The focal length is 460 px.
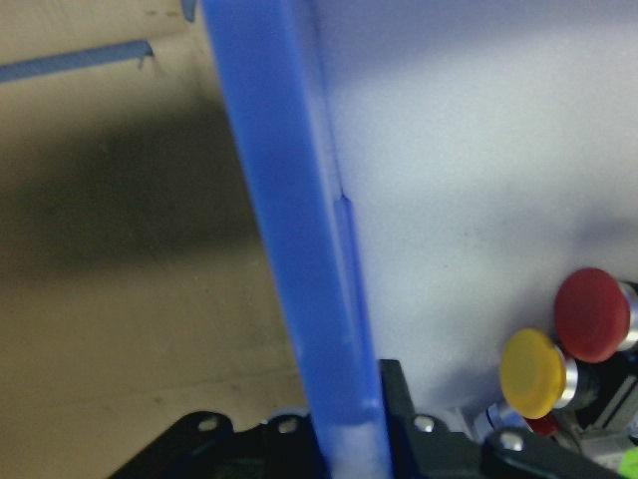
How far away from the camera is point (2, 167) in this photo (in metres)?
0.239

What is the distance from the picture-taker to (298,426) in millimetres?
115

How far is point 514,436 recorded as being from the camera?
0.105 meters

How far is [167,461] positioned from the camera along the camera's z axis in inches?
3.90

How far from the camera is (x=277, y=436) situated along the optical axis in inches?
4.31
